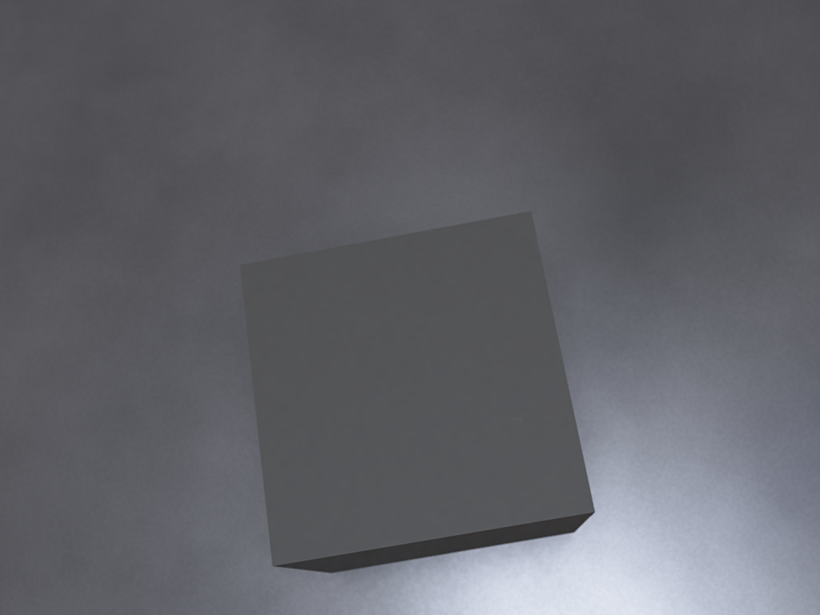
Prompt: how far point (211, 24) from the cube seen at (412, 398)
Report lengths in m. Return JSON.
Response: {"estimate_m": 0.16}

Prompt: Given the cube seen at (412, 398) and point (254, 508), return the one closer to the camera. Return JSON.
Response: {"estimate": "cube seen at (412, 398)"}

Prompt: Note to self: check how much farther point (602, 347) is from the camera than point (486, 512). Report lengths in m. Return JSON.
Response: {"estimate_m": 0.07}

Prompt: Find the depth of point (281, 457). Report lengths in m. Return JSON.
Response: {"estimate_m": 0.18}

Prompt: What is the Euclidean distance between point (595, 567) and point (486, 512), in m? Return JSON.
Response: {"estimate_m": 0.07}

